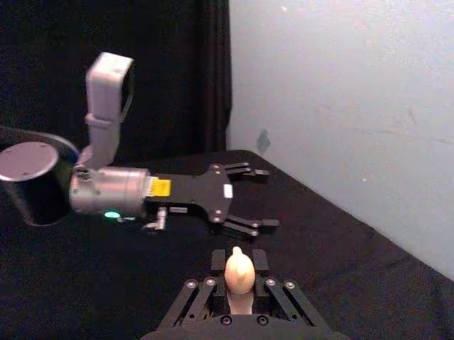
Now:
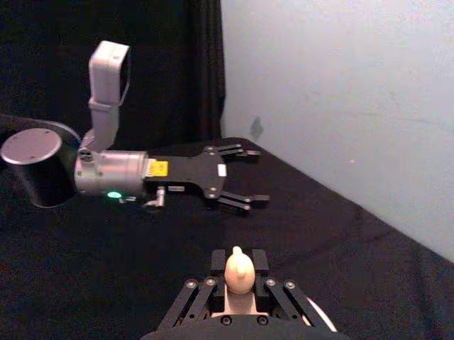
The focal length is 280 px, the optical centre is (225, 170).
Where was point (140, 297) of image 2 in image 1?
[137, 327]
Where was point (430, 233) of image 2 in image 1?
[452, 262]
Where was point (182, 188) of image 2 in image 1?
[185, 210]
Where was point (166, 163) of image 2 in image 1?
[169, 182]
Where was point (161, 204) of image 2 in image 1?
[161, 227]
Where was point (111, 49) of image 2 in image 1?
[112, 63]
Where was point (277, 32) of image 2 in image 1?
[287, 43]
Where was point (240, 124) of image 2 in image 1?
[247, 136]
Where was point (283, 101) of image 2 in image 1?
[292, 114]
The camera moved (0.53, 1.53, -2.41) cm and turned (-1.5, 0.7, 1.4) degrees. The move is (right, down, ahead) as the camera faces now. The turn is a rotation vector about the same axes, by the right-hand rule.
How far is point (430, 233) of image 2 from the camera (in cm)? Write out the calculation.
In image 1: (452, 262)
Lens distortion: small
Without the rotation = (452, 262) rotated by (1.5, -0.7, -1.4) degrees = (447, 248)
Shift in x = 447 - 430 = 17 px
Pixels from centre = 447 - 225 = 222 px
Depth = (focal length · move right - pixels from centre · move ahead) / shift = (280 · 0.53 - 222 · (-2.41)) / 17 = (148.4 - (-535.02)) / 17 = 683.42 / 17 = 40.2 cm
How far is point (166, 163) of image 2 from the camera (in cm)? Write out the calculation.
In image 1: (169, 182)
Lens distortion: small
Without the rotation = (169, 182) rotated by (1.5, -0.7, -1.4) degrees = (166, 176)
Shift in y = 176 - 163 = 13 px
Pixels from centre = 176 - 170 = 6 px
Depth = (focal length · move down - pixels from centre · move ahead) / shift = (280 · 1.53 - 6 · (-2.41)) / 13 = (428.4 - (-14.46)) / 13 = 442.86 / 13 = 34.1 cm
